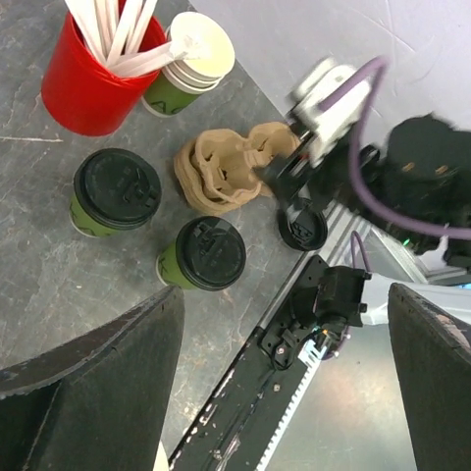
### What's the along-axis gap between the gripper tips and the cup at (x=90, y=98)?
Around 13.6 inches forward.

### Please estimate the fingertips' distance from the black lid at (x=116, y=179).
Around 14.1 inches, I'd say.

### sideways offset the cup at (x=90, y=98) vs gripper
8.7 inches left, more or less.

